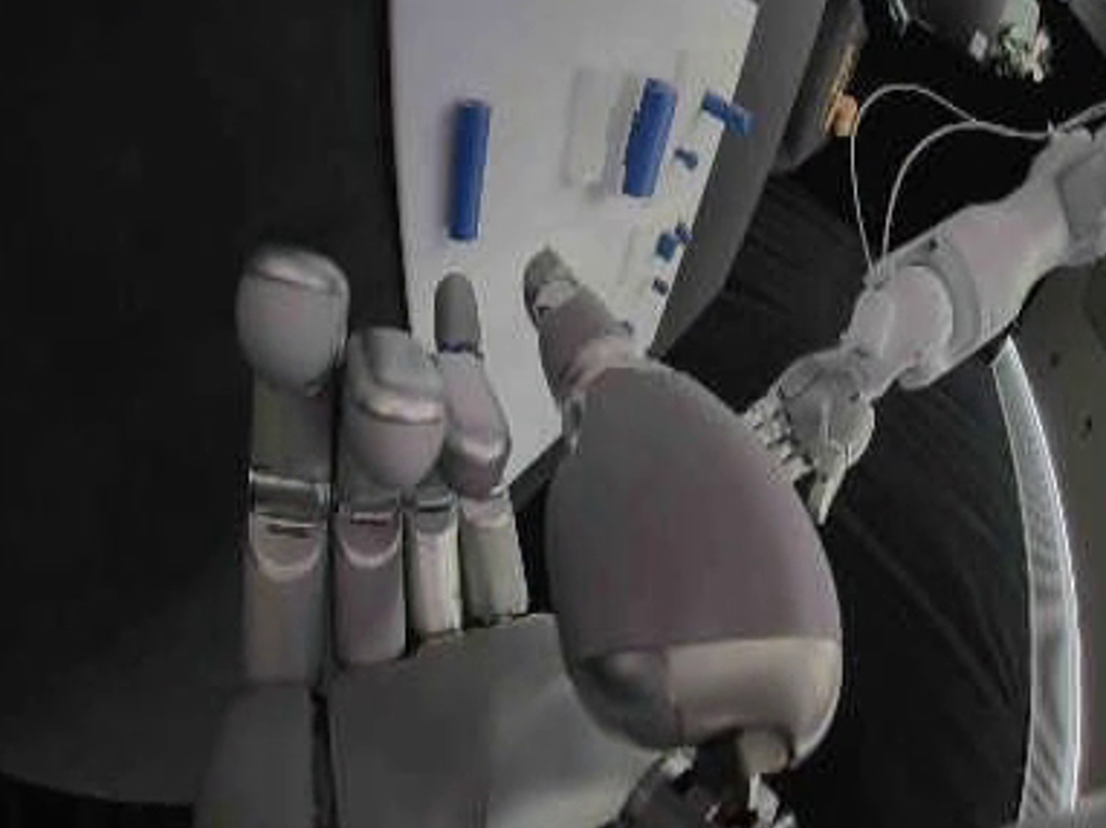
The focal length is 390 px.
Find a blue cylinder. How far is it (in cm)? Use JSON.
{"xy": [652, 120], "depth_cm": 19.8}
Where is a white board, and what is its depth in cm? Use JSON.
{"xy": [537, 7], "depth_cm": 13.6}
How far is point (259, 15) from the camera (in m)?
0.08
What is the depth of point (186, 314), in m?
0.11
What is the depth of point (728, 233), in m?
0.63
